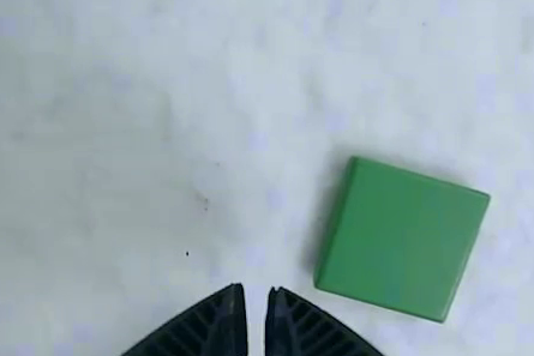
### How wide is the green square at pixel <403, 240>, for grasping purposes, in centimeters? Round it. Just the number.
4

